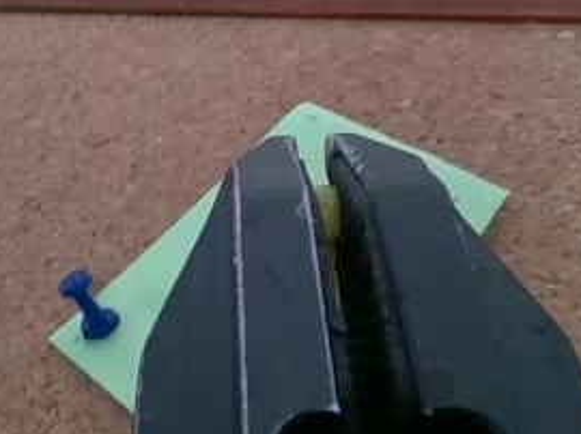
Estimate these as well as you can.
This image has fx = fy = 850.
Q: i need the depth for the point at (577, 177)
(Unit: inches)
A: 6.7 in
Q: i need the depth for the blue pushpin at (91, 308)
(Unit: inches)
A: 6.2 in
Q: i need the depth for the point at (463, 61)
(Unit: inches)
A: 7.8 in
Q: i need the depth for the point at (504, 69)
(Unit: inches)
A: 7.7 in
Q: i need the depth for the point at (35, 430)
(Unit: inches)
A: 5.9 in
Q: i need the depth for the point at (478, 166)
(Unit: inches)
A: 6.9 in
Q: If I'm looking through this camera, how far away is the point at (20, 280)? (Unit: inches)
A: 6.8 in
